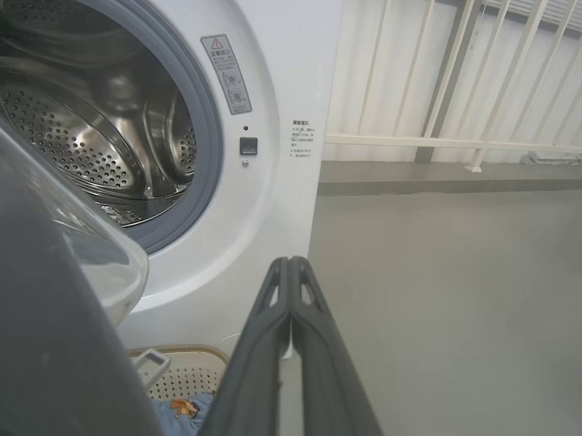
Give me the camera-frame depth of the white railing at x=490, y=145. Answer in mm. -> 1448 millimeters
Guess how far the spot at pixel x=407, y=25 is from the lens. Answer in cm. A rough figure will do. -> 114 centimeters
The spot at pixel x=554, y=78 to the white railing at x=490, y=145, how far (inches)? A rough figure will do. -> 16 inches
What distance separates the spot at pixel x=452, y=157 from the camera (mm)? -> 1573 millimeters
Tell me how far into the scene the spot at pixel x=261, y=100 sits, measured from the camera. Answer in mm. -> 338 millimeters
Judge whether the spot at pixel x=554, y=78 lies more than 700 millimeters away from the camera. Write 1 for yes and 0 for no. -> 1
